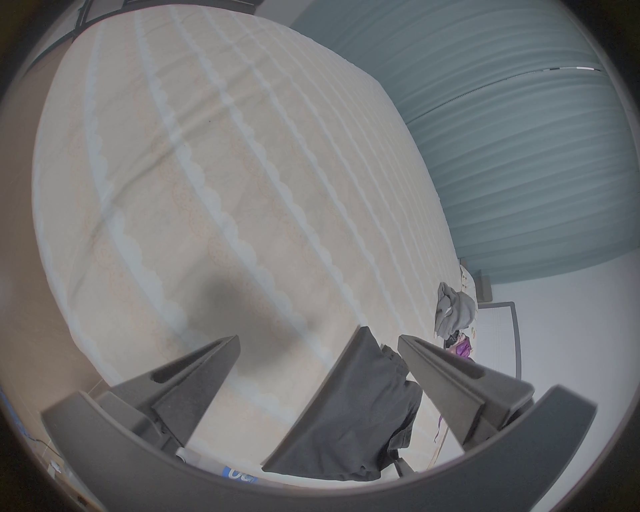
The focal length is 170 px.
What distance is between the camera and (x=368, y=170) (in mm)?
324

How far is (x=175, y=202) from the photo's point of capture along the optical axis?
0.110 meters

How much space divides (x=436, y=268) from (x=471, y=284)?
863mm

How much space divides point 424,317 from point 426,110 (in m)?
1.476

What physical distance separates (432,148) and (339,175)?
1398 mm

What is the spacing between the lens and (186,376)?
4.7 centimetres

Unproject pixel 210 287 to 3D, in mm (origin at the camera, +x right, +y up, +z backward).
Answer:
(-86, -25, -121)

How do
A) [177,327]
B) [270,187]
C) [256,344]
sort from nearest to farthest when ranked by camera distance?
[177,327], [256,344], [270,187]

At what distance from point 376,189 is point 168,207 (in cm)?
33.9

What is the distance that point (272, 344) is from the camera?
0.476 feet

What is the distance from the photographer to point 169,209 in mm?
107

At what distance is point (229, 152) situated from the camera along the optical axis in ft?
0.476

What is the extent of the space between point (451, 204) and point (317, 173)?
5.089ft

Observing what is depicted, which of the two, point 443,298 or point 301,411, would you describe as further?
point 443,298

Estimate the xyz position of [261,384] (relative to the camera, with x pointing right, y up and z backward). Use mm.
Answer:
(-52, -116, -129)

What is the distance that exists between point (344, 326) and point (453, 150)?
5.120 feet

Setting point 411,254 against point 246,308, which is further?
point 411,254

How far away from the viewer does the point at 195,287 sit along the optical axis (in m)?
0.113

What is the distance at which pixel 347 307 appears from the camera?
0.711 feet

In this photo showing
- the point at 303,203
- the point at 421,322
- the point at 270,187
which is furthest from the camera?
the point at 421,322

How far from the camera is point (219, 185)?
13.7cm

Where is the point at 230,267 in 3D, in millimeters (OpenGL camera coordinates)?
(-74, -9, -135)

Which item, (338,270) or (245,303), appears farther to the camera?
(338,270)
